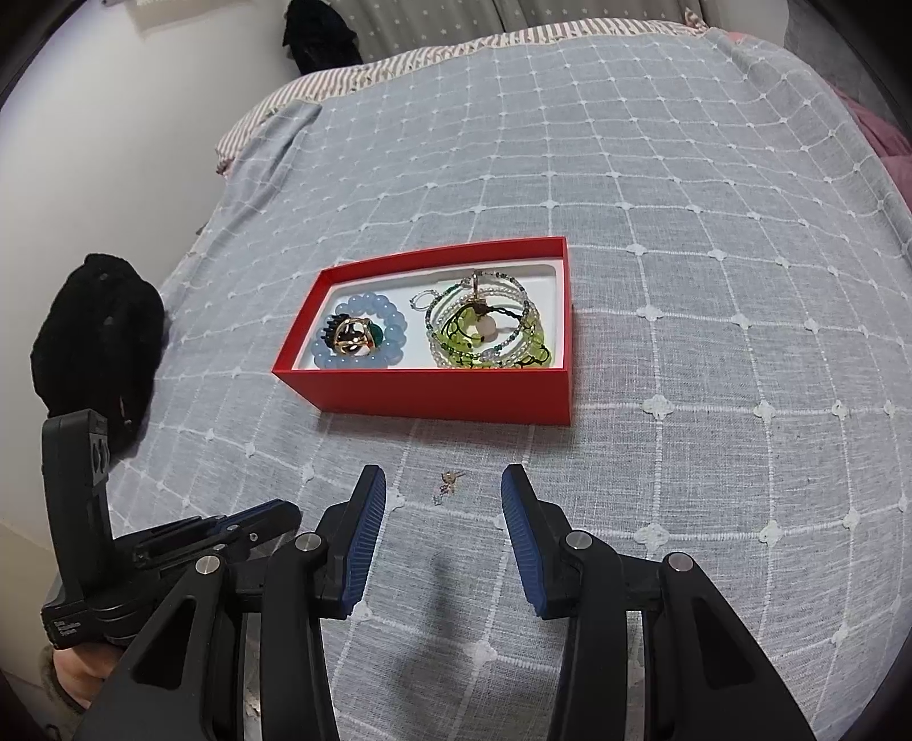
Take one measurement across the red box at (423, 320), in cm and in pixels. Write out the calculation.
Real size ≈ 10.9 cm
Edge pixels: (421, 418), (426, 249)
Apparent size = √((426 − 421)² + (418 − 249)²) = 169 px
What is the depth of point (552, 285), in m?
0.187
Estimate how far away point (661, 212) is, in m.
0.248
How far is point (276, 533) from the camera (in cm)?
18.3
